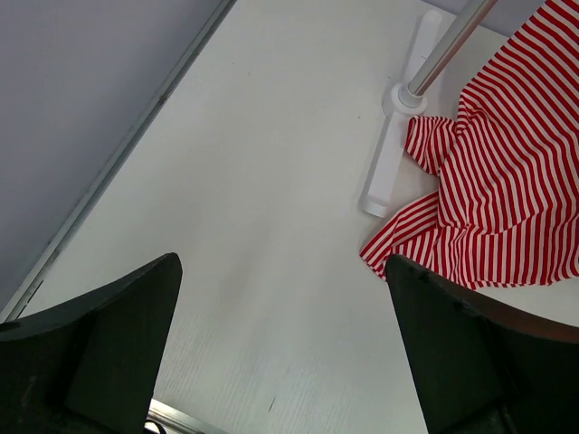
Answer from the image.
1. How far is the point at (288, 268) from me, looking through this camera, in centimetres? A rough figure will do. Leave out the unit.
42
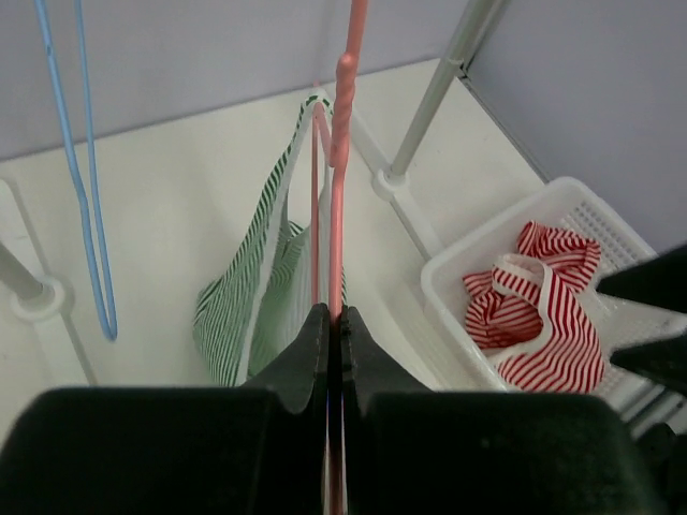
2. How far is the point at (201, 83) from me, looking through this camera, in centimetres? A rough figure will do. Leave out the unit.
63
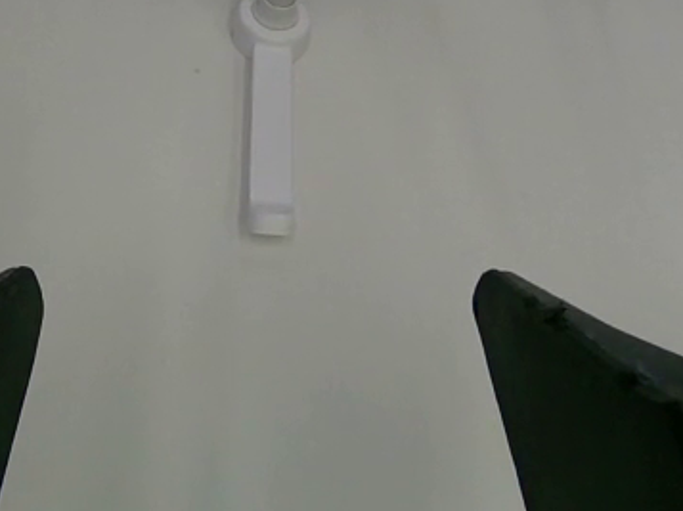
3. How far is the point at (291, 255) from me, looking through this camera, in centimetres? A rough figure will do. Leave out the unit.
50
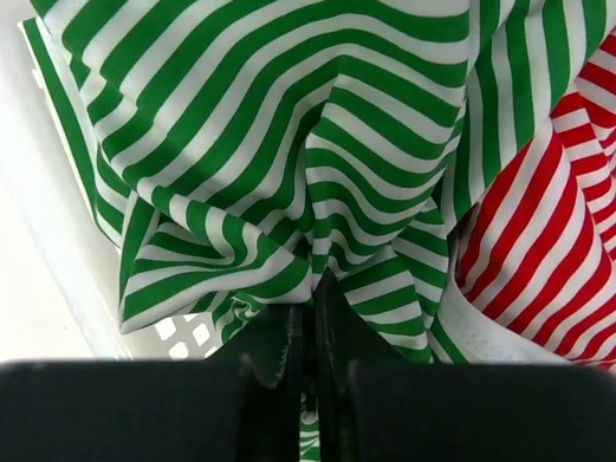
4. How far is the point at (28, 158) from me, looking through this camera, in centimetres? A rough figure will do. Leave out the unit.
15
